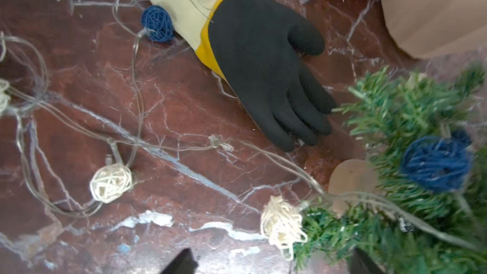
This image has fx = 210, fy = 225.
Suppose the robot wants the blue ball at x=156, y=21 dead centre in its view. Should it rotate the camera right or left?
left

If a wiper moved rightward across the whole photo, which would it pass later, the glove or the blue ball?
the glove

